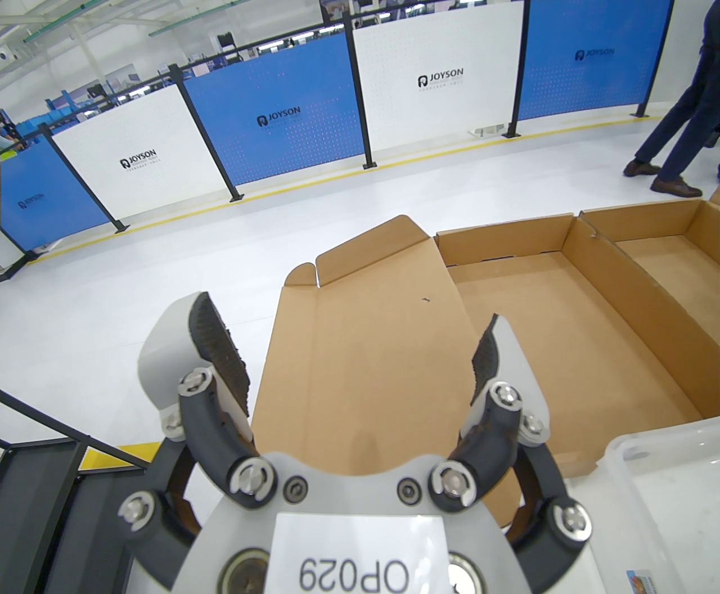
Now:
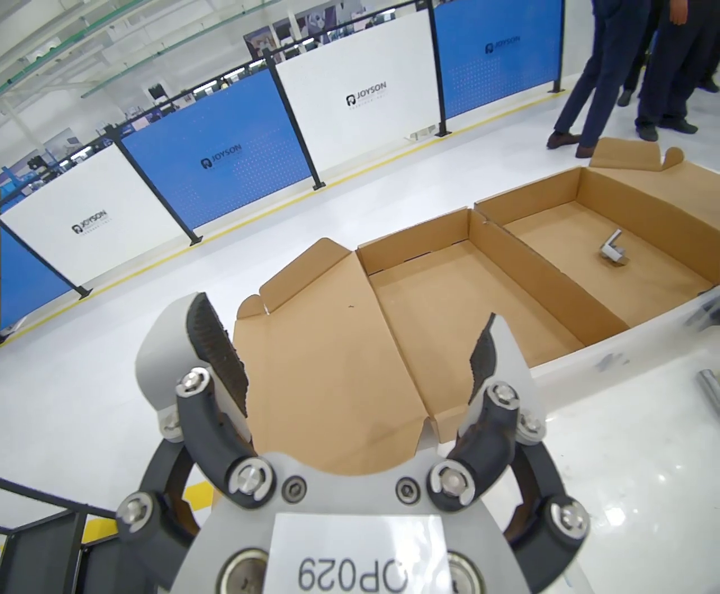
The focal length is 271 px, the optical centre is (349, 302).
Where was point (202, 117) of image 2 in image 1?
[265, 73]
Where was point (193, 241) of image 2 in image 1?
[234, 197]
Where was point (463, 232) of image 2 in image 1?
[558, 241]
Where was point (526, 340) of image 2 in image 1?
[626, 382]
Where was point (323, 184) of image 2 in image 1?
[374, 164]
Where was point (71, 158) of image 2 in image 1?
[128, 94]
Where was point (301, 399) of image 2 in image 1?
[356, 394]
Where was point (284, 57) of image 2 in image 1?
[361, 24]
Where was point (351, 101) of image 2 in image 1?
[422, 82]
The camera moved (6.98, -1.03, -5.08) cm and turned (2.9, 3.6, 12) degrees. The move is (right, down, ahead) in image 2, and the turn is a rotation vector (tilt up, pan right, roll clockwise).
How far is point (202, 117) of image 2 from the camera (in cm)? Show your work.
Same point in image 1: (265, 73)
Lens distortion: too large to triangulate
Estimated depth ≈ 188.9 cm
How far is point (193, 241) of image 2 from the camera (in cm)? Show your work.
Same point in image 1: (234, 197)
Lens distortion: small
Without the rotation = (234, 197) rotated by (-2.9, -3.6, -12) degrees = (197, 238)
Shift in x = 197 − 193 = 4 px, too small to triangulate
Estimated depth ≈ 233.6 cm
